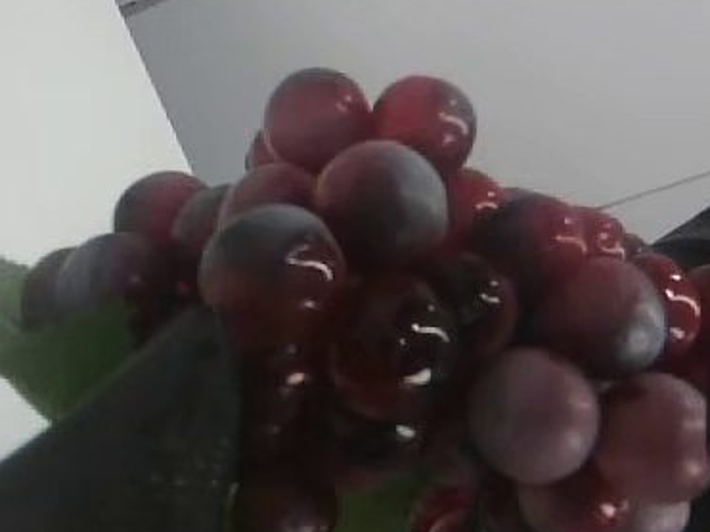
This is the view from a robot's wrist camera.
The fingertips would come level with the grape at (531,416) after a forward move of 1.4cm.
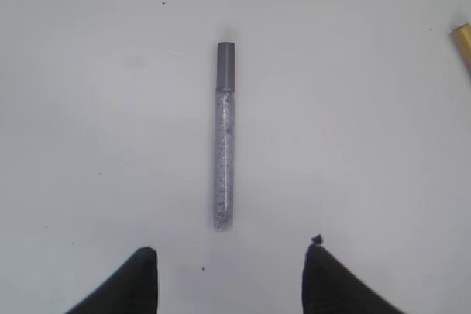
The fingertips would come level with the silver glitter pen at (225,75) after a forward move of 16.4cm.
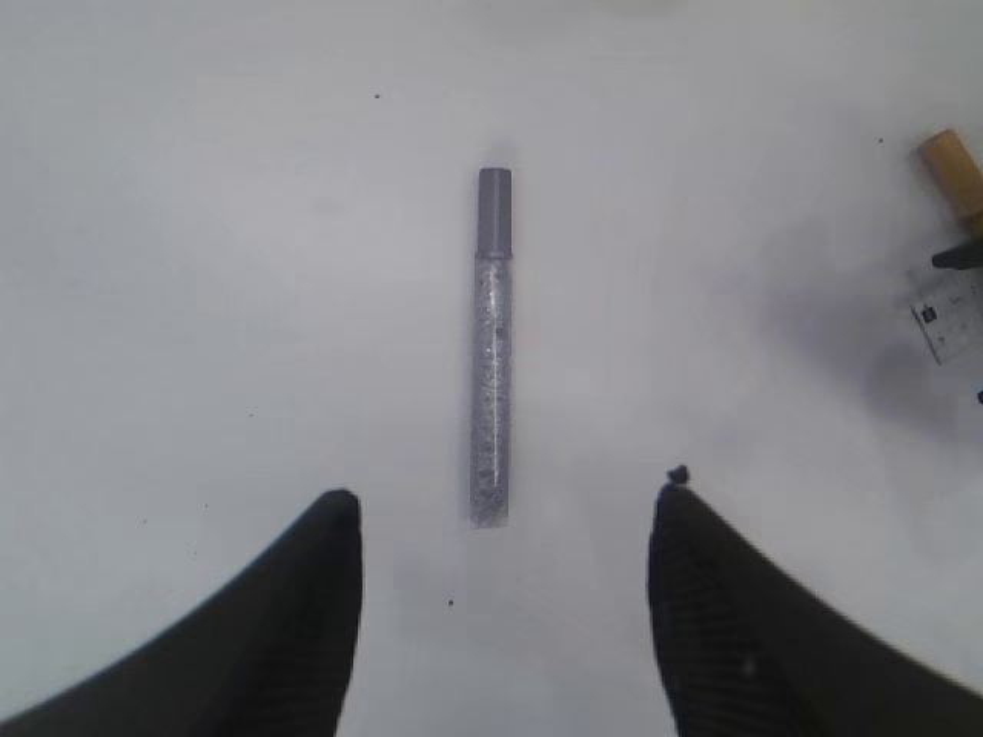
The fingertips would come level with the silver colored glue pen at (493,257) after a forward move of 16.3cm.
